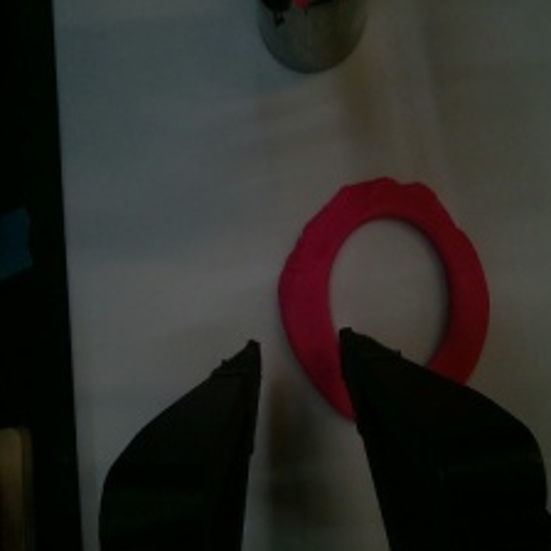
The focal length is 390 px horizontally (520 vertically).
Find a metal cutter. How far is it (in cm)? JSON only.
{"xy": [318, 13], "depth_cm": 17.5}
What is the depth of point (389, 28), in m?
0.203
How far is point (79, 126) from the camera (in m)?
0.201
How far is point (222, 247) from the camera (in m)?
0.189
